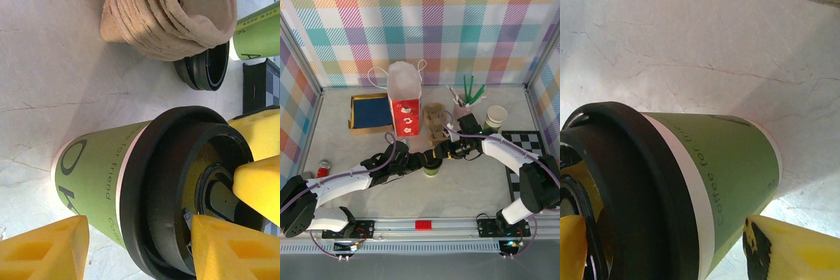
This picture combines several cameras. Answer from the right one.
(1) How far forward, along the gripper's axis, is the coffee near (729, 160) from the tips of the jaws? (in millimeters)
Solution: 33 millimeters
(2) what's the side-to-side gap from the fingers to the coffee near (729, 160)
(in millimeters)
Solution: right 27 millimeters
